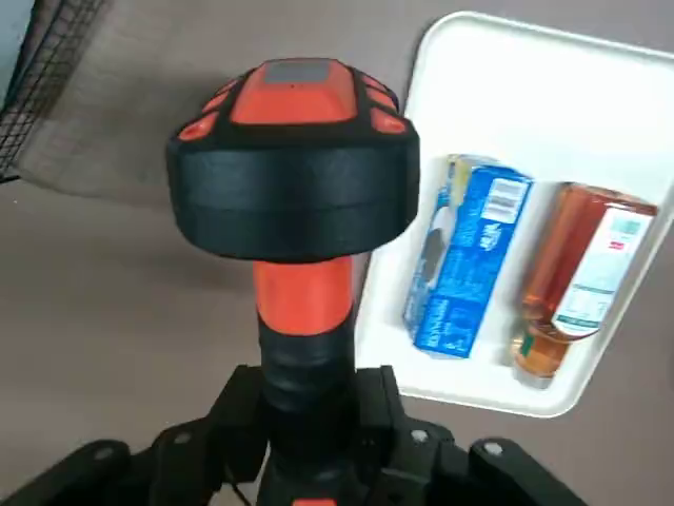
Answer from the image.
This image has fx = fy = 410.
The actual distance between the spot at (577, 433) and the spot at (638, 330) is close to 15.1 cm.
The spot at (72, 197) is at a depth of 39.8 cm.
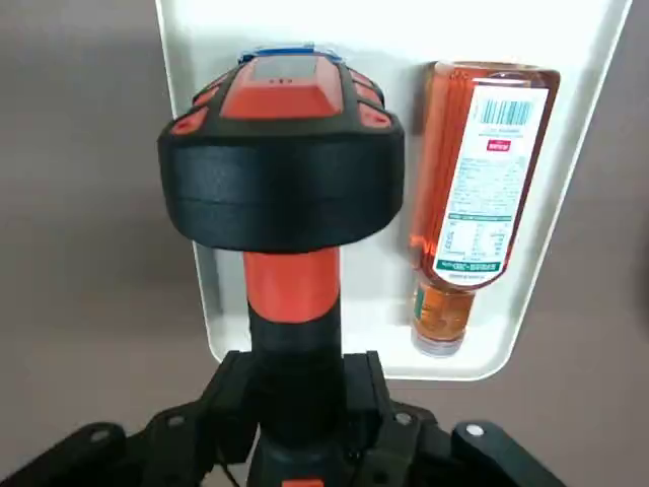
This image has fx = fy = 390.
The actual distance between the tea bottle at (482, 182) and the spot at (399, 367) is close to 21.2 cm.
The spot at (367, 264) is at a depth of 31.3 cm.
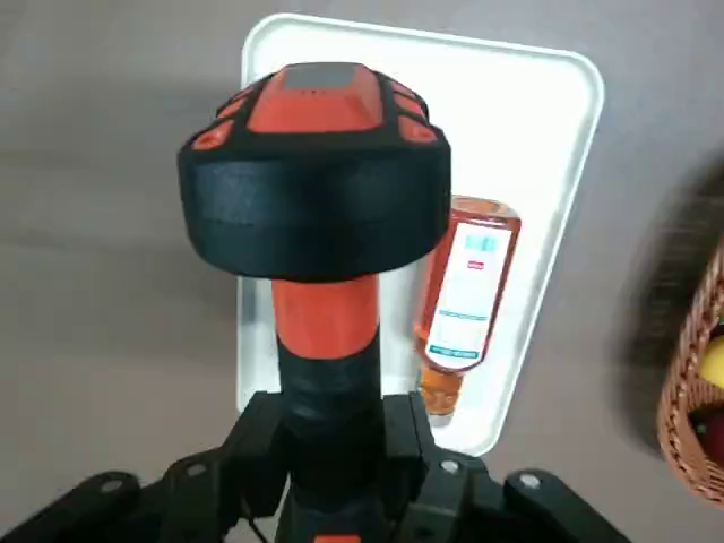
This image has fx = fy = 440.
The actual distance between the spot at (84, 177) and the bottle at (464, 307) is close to 33.6 cm.
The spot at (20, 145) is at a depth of 36.5 cm.
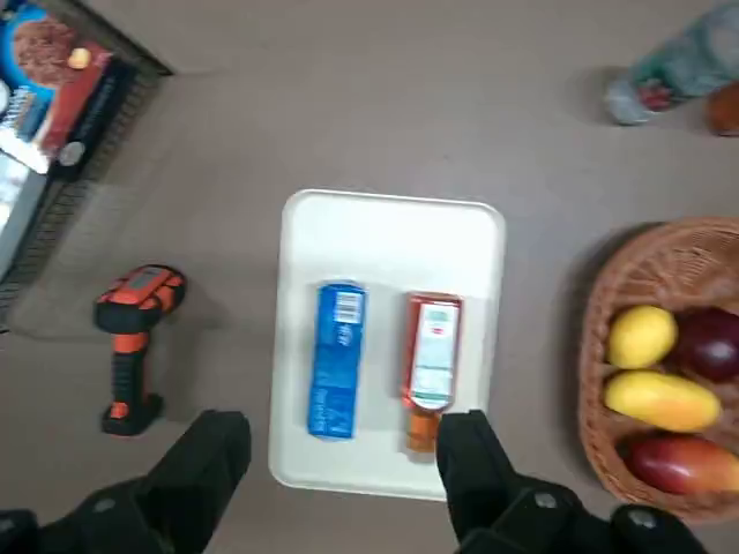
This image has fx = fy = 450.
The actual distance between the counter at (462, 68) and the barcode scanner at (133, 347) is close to 48.0 cm.
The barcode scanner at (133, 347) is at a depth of 46.9 cm.
